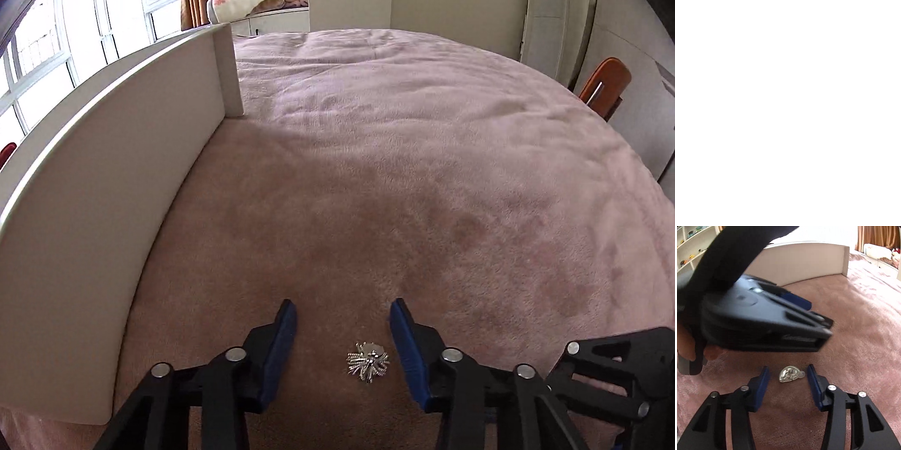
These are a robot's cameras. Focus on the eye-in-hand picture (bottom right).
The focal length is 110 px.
* **the rounded silver earring @ (x=791, y=374) long side:** 26 mm.
* **the rounded silver earring @ (x=791, y=374) width (real):** 18 mm.
* **estimated depth of the rounded silver earring @ (x=791, y=374):** 113 mm.
